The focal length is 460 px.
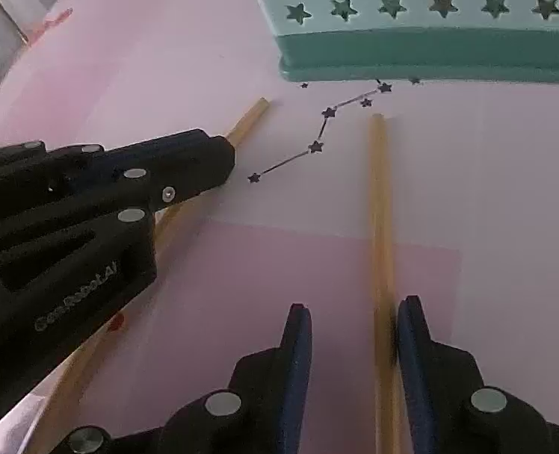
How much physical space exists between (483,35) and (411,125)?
0.142 feet

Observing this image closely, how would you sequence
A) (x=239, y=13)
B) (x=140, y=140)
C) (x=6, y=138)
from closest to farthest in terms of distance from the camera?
1. (x=140, y=140)
2. (x=239, y=13)
3. (x=6, y=138)

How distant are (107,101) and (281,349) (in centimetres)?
19.3

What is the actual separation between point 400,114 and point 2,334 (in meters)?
0.15

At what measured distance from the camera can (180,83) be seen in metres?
0.22

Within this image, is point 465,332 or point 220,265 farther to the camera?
point 220,265

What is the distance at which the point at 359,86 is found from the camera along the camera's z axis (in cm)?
17.7

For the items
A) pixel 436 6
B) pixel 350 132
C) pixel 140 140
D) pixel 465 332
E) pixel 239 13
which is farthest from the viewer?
pixel 239 13

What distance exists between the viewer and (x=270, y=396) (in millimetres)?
84

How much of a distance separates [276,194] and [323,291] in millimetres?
42

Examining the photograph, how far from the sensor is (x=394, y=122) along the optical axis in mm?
163

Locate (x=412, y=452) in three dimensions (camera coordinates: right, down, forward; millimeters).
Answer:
(33, 61, 108)

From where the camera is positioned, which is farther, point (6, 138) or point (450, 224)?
point (6, 138)

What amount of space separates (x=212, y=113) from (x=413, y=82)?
8.8 centimetres

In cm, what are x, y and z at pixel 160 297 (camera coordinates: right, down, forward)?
(-4.3, 2.5, 16.1)

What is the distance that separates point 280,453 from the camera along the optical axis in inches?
2.83

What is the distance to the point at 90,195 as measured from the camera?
0.378 ft

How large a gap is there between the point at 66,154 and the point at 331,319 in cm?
10.5

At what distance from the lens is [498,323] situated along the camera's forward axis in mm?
116

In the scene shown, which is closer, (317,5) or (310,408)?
(310,408)

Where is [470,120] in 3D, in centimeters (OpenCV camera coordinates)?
(6.8, -3.8, 15.2)

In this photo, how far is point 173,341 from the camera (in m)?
0.15

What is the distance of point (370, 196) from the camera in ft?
0.49
